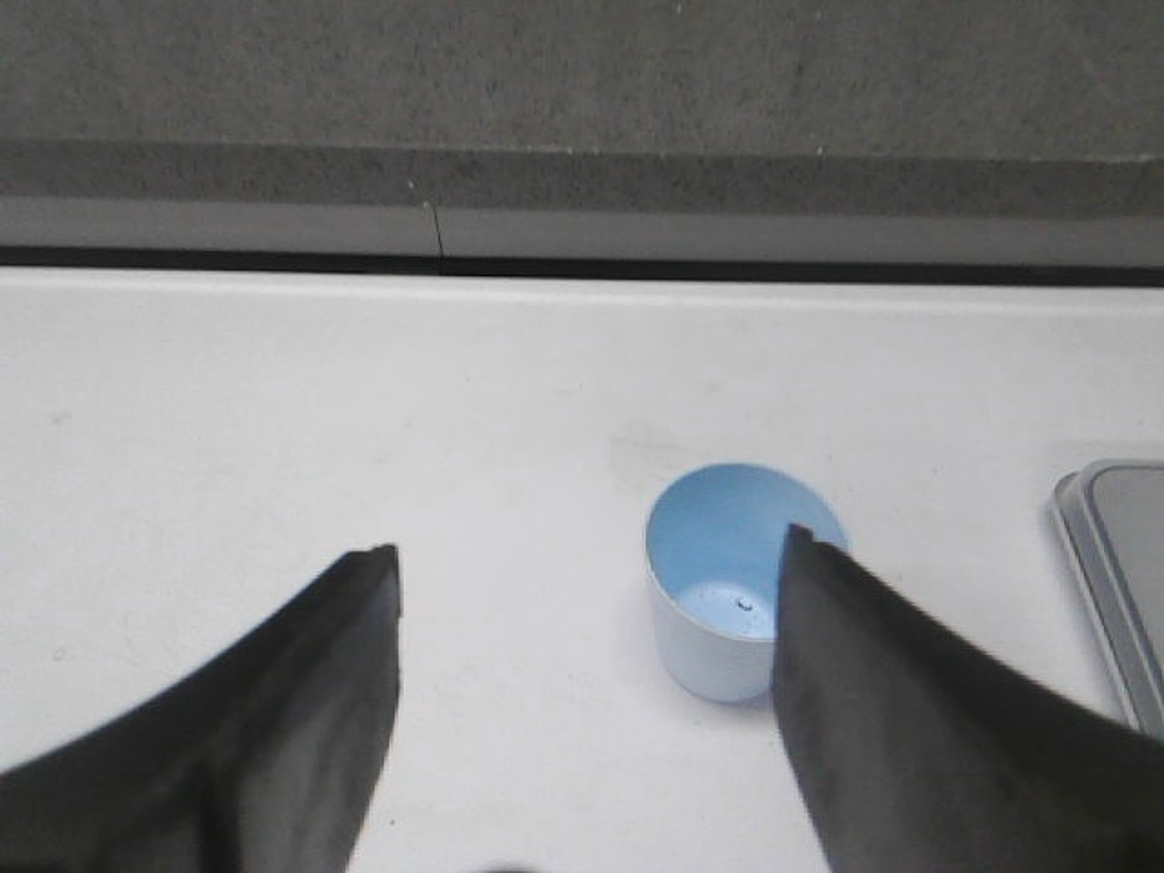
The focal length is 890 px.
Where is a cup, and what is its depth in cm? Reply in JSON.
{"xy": [717, 526], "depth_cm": 37.9}
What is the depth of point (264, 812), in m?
0.08
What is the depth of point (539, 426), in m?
0.47
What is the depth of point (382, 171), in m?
0.48
